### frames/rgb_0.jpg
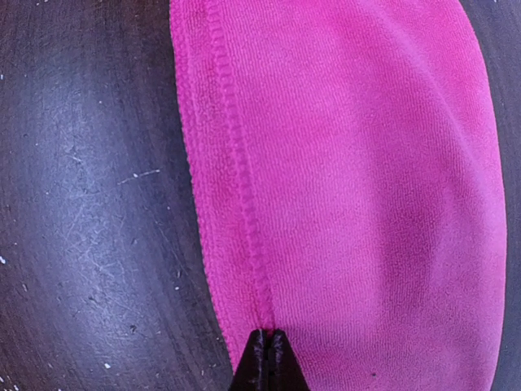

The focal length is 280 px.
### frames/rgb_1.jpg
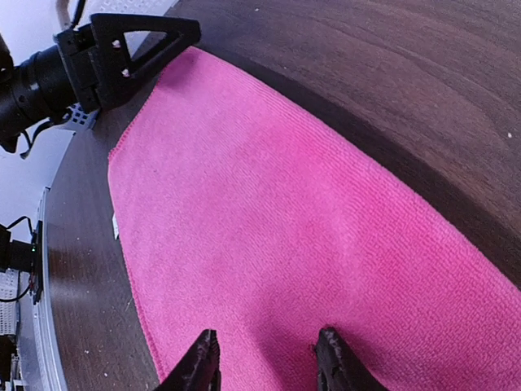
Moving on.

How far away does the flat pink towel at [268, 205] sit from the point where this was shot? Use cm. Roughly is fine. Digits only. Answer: 12
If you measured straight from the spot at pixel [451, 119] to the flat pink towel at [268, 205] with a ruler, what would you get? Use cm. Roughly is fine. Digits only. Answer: 9
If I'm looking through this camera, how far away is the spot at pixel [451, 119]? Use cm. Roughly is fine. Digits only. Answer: 9
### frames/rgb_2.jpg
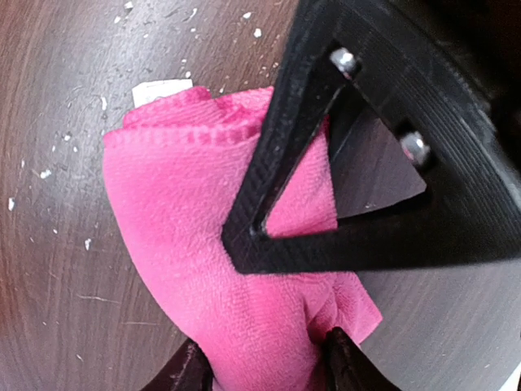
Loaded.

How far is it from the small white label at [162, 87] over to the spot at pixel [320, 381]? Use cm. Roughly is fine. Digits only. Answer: 13
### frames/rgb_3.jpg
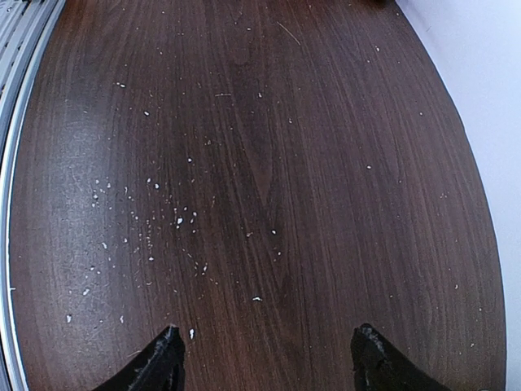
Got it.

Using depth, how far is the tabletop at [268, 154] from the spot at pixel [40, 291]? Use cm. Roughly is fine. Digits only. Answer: 27
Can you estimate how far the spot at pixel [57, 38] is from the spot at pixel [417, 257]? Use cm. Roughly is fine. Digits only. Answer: 56
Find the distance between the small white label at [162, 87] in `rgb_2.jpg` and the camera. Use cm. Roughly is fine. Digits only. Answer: 11
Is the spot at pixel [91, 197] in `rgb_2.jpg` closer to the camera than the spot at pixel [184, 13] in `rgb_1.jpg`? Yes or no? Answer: Yes.
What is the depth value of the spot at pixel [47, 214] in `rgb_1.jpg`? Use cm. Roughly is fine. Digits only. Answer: 48
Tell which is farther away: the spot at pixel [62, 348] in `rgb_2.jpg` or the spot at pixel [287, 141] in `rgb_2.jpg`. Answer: spot at pixel [62, 348] in `rgb_2.jpg`
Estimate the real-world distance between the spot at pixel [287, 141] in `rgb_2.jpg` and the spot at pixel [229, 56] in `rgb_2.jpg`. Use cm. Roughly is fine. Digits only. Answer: 7
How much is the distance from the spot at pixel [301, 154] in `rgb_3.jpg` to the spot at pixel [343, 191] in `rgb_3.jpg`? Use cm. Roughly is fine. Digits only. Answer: 6
